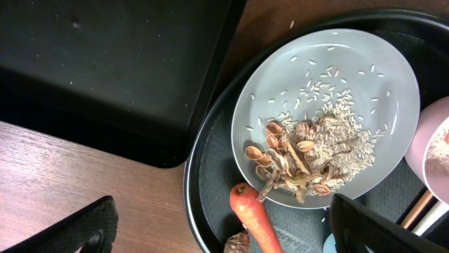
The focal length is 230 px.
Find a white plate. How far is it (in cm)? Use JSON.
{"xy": [348, 49], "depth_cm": 21.3}
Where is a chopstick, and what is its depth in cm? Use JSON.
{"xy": [426, 197], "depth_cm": 27.6}
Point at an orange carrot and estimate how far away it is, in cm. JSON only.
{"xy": [248, 208], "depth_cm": 24.4}
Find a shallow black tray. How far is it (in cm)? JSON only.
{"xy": [415, 31], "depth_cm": 20.8}
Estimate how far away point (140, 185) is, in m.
0.261
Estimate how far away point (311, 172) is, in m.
0.245
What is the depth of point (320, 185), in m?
0.255
